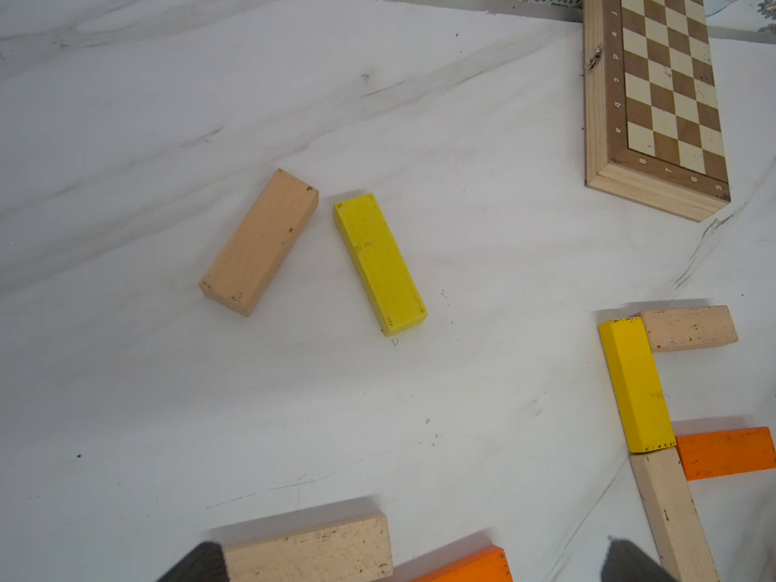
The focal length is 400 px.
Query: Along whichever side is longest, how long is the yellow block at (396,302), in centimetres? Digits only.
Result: 8.9
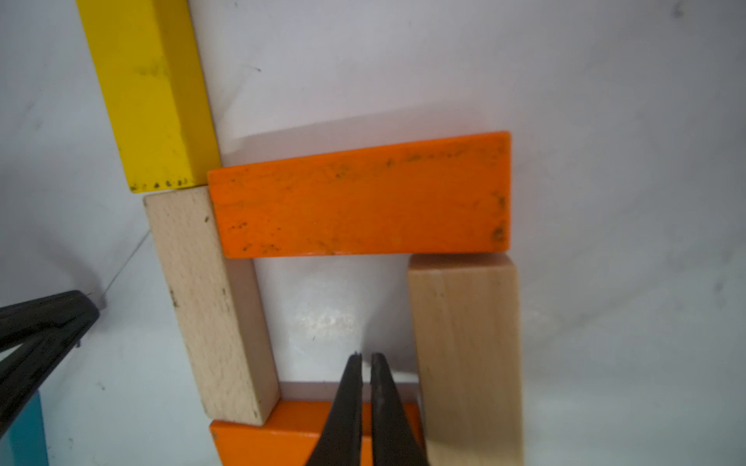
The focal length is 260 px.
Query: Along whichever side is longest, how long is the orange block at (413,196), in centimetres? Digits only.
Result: 8.8
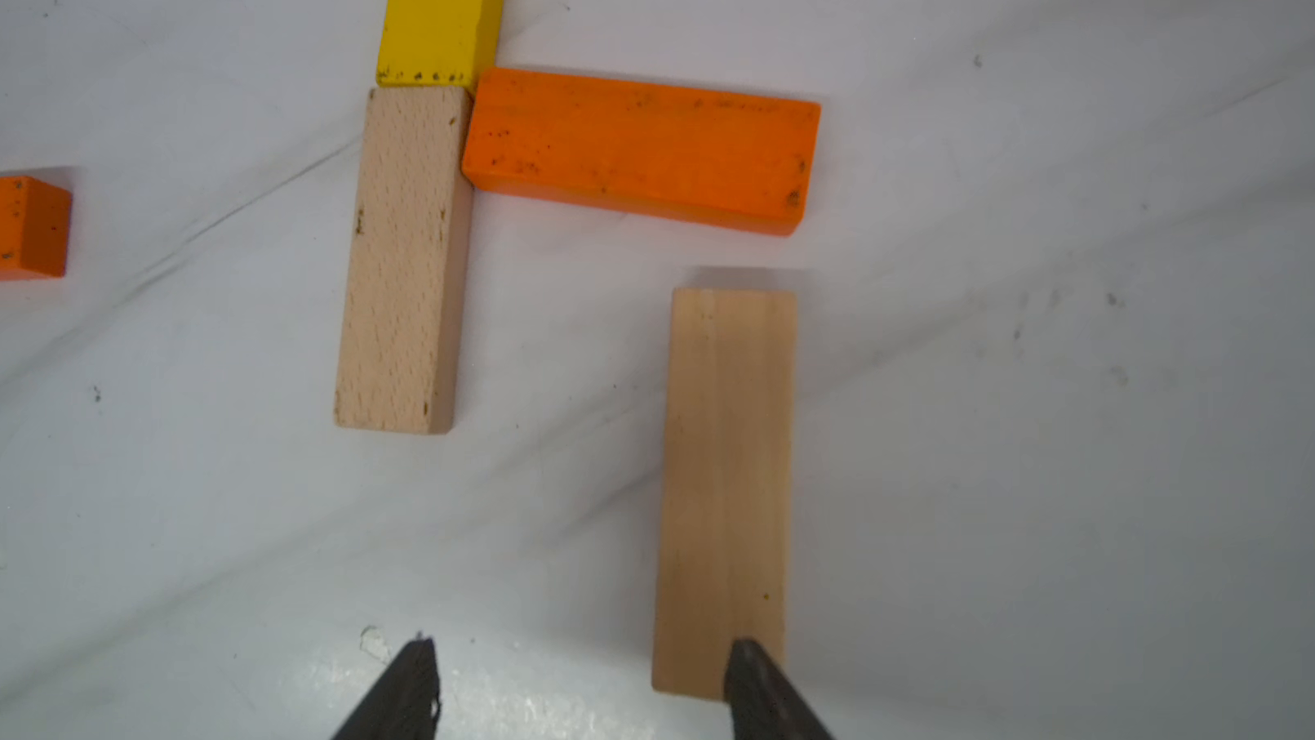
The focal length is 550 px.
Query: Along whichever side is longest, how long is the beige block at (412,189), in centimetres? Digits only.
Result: 8.8
